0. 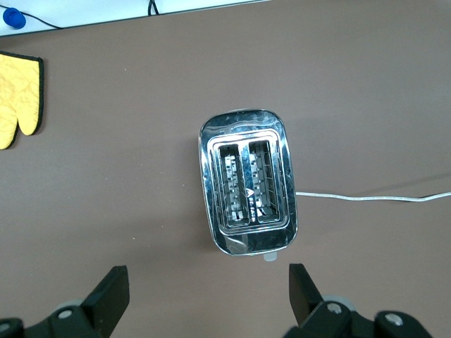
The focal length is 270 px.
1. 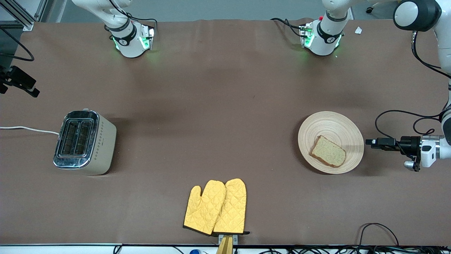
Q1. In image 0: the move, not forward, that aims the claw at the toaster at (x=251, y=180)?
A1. 5.4 centimeters to the right, 0.7 centimeters up

